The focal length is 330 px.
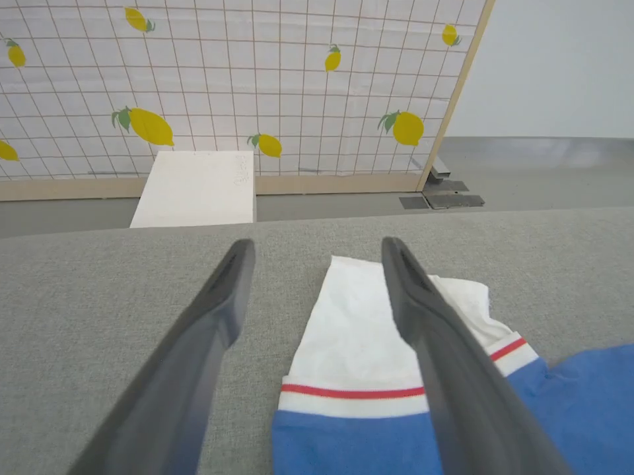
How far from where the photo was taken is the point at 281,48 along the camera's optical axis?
608 mm

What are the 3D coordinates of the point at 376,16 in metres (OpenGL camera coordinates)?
(0.113, 0.423, -0.592)

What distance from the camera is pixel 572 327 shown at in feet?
0.805

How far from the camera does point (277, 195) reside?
89.2cm

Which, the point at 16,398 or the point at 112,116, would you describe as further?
the point at 112,116

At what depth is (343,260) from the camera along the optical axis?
0.852 feet

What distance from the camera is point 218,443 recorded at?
0.568 ft

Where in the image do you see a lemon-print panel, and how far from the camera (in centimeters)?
[161, 86], 62.4 centimeters

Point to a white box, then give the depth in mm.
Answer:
(195, 191), 655 mm

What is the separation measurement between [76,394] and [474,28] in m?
0.831

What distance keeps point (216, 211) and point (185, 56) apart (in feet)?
0.998

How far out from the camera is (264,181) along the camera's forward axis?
2.753 ft

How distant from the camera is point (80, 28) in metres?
0.524

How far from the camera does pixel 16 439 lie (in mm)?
164

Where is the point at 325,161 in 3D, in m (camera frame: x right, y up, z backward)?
(0.021, 0.197, -0.821)

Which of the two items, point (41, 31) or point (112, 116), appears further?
point (112, 116)

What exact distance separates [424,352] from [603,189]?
1.352 meters

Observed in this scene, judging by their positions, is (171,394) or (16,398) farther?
(16,398)

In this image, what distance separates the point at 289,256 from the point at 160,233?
0.405 ft
